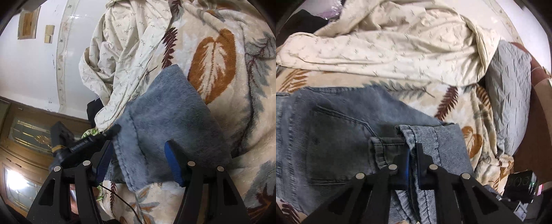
The crumpled cream sheet located at (396, 43) has a depth from the camera of 26.0 cm.
By my estimate, point (502, 105) is 32.5 cm from the camera.
Straight-line distance, the leg hems located at (436, 138) to point (502, 105): 39.6 cm.
